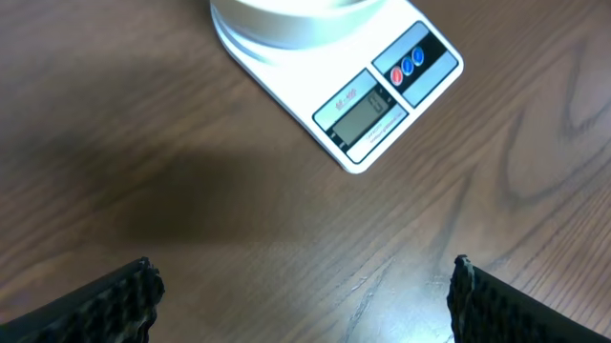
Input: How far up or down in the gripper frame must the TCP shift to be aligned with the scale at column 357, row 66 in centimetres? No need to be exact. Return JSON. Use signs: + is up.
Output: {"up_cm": 4}
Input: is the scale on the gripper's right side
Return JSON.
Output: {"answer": true}
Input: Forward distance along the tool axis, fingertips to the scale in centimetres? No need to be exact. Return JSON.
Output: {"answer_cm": 20}
